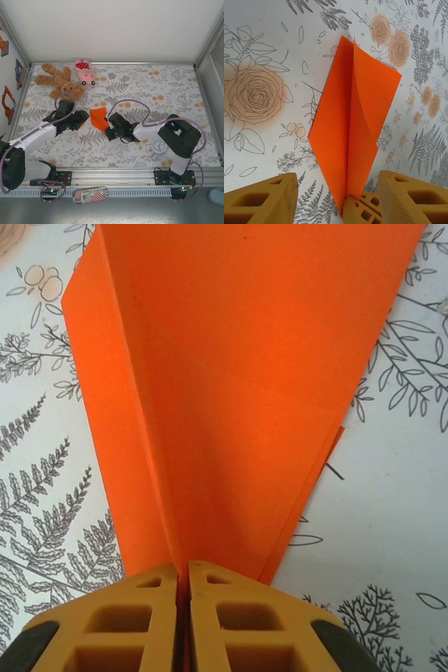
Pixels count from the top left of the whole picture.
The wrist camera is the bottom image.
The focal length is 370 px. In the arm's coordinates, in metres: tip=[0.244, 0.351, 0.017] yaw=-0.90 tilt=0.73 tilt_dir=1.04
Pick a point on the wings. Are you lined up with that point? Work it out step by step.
Wings: pixel (256, 383)
Going straight down, the gripper lands at: (188, 579)
Gap right in the picture ≈ 0.021 m
Gap up in the picture ≈ 0.051 m
Picture right, in the arm's axes = (cos(yaw), sin(yaw)) = (cos(-0.90), sin(-0.90)) = (0.622, -0.783)
Picture up, in the arm's axes = (-sin(yaw), cos(yaw)) = (0.783, 0.622)
Move = gap right × picture right + gap up × picture up = 0.021 × (0.622, -0.783) + 0.051 × (0.783, 0.622) = (0.053, 0.015) m
Goal = tip + move = (0.244, 0.351) + (0.053, 0.015) = (0.297, 0.366) m
Distance to move = √(0.053² + 0.015²) = 0.055 m
Lined up (within 0.02 m)? 0.055 ≥ 0.02, so no
